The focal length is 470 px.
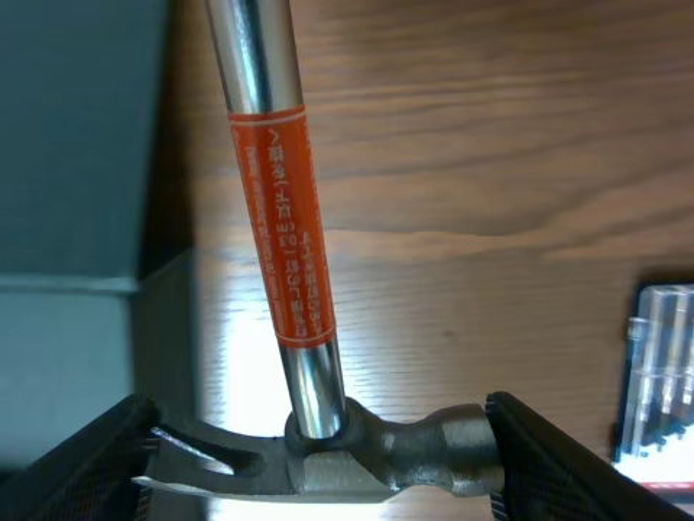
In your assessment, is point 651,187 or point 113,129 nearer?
point 113,129

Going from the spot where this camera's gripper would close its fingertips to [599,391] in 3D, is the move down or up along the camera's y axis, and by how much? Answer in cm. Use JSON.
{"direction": "down", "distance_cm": 3.8}

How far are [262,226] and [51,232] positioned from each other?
13.7 cm

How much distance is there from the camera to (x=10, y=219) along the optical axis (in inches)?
6.36

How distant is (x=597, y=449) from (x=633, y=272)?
0.10 m

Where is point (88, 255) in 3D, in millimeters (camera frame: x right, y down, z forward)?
(-91, -2, 160)

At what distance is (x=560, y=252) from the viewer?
9.73 inches

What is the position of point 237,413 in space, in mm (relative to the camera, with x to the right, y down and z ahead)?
(-63, 87, 264)

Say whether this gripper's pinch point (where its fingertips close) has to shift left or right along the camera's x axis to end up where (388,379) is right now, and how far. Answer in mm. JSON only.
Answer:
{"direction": "right", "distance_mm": 29}

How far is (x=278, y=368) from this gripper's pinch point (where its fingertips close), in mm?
168

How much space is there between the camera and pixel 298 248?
6.4 centimetres

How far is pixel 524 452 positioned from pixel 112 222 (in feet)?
0.49

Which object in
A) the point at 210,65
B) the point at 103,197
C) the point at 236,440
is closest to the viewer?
the point at 236,440

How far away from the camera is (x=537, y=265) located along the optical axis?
24.9 centimetres

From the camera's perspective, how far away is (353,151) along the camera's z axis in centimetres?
23.1

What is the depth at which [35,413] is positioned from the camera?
0.26 m

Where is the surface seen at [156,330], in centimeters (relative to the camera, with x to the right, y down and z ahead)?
(-8.1, 3.0, 19.4)

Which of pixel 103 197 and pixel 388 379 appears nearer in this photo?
pixel 103 197

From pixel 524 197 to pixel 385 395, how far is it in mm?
128

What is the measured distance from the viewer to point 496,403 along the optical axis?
0.09 m

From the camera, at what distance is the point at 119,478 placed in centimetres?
7.4

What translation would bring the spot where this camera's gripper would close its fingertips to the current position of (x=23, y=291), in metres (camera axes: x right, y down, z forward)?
(-0.110, -0.023, 0.066)

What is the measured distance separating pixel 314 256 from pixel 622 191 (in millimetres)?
227

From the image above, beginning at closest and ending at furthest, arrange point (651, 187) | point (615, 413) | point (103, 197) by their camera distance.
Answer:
point (103, 197) < point (651, 187) < point (615, 413)

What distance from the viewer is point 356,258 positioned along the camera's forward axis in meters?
0.24

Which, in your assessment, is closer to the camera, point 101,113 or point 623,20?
point 101,113

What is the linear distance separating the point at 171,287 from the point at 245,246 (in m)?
0.05
